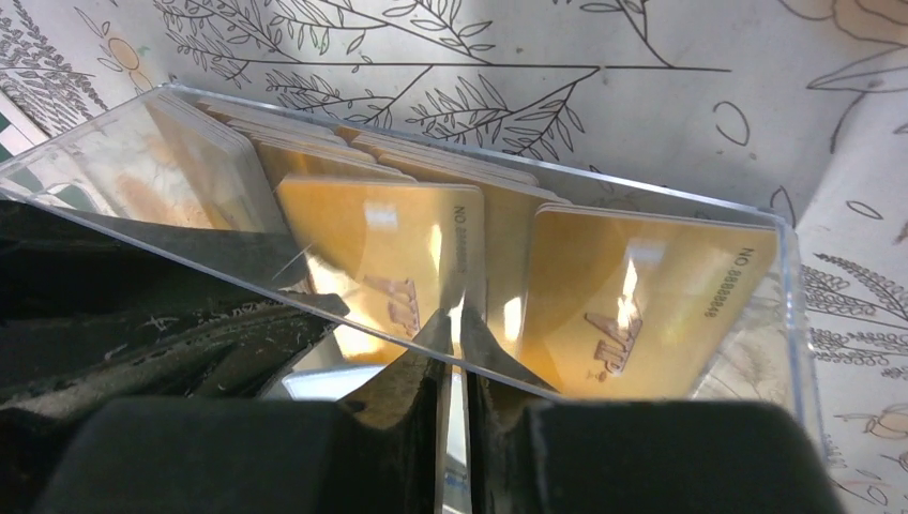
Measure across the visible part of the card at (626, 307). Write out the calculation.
Real span ≈ 5.5 cm
Edge pixels: (526, 296), (735, 320)
Span in pixels = √((735 − 526)² + (320 − 296)²) = 210 px
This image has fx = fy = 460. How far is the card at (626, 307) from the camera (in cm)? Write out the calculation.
Depth = focal length × real span / span in pixels = 460 × 5.5 / 210 = 12.0 cm
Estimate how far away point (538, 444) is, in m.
0.037
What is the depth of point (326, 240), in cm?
14.4
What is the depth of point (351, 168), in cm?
13.1
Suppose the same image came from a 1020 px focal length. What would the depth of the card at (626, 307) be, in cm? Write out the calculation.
Depth = focal length × real span / span in pixels = 1020 × 5.5 / 210 = 26.7 cm
